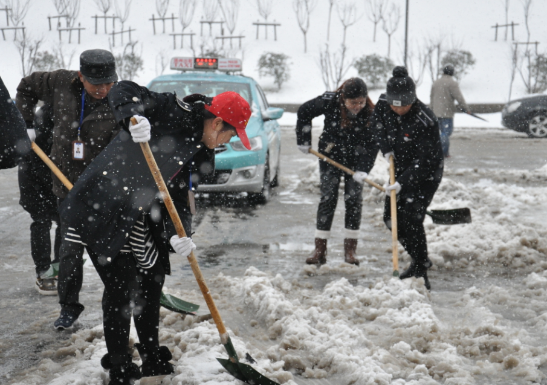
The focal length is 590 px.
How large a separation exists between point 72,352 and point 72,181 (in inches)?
41.2

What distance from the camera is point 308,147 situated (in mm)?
5785

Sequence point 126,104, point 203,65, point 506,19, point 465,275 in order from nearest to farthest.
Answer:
point 126,104 < point 465,275 < point 203,65 < point 506,19

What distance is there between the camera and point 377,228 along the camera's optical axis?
700 cm

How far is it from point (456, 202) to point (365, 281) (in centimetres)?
299

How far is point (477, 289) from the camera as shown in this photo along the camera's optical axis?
471cm

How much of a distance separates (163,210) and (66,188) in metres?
1.19

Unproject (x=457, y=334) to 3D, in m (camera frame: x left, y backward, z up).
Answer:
(-1.17, -3.80, -0.91)

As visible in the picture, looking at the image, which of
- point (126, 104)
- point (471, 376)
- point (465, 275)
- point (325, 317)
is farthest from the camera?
point (465, 275)

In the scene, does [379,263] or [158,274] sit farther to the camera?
[379,263]

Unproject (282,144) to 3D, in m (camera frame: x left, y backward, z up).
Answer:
(-0.23, -15.40, 1.24)

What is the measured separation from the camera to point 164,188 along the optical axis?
265 cm

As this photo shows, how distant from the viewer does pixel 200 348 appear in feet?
11.2

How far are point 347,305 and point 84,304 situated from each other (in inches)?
76.3

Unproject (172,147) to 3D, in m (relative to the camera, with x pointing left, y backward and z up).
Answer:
(0.48, -2.80, 0.21)

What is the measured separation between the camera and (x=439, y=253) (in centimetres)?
579

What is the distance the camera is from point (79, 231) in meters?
2.73

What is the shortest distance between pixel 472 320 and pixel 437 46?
89.3ft

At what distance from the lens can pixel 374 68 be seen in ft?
101

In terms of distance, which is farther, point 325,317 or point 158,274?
point 325,317

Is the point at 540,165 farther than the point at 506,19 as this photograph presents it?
No

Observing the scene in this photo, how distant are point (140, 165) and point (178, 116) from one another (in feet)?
1.03

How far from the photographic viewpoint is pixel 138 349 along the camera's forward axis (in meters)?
3.08
